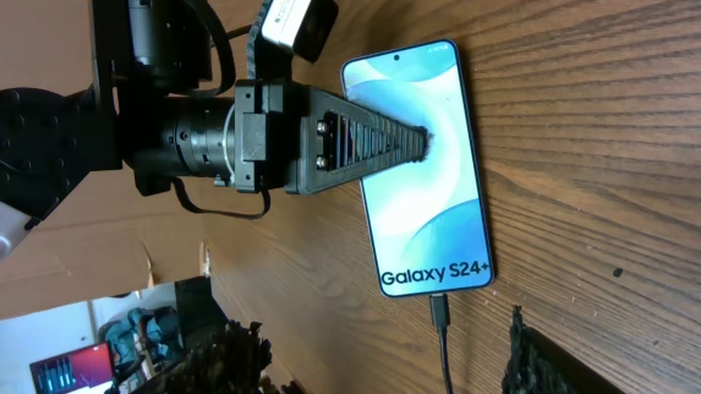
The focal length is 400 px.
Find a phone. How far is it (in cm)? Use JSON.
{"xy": [404, 81], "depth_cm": 25.1}
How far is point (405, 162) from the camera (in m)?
0.246
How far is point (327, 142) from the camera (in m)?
0.246
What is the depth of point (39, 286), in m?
0.676
